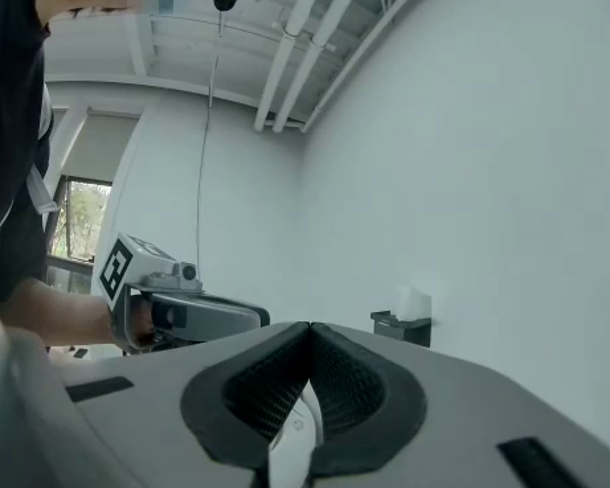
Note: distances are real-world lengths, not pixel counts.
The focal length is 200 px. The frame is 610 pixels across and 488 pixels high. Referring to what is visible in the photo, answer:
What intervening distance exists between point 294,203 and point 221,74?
1.368 meters

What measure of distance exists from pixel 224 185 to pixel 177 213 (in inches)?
16.42

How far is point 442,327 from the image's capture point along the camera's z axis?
0.507 m

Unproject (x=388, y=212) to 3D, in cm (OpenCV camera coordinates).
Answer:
(33.9, -12.6, 76.5)

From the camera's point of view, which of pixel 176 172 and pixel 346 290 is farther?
pixel 176 172

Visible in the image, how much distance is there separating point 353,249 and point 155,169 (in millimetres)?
1567

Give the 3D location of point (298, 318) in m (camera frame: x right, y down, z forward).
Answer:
(-0.048, 0.533, 1.405)

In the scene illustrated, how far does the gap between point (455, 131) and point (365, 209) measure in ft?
1.616

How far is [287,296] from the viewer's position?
1.538m

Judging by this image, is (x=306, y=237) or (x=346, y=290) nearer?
(x=346, y=290)

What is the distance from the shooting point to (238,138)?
159.6cm

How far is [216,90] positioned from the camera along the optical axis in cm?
138.3

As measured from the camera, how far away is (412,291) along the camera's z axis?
53.5 centimetres

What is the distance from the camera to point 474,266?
44.3cm

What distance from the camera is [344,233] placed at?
1.024 meters

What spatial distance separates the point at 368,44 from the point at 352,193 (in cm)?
94.3

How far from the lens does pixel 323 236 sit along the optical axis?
122.8 centimetres

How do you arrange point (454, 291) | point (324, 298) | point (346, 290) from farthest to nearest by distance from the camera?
point (324, 298), point (346, 290), point (454, 291)

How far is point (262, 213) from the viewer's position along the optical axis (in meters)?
1.575

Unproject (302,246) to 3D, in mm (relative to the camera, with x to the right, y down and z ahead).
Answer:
(-20, 20, 1499)

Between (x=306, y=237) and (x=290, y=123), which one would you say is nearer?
(x=306, y=237)

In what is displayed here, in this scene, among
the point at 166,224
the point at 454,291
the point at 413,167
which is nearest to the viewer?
the point at 454,291

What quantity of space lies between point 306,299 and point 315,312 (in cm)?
14.7
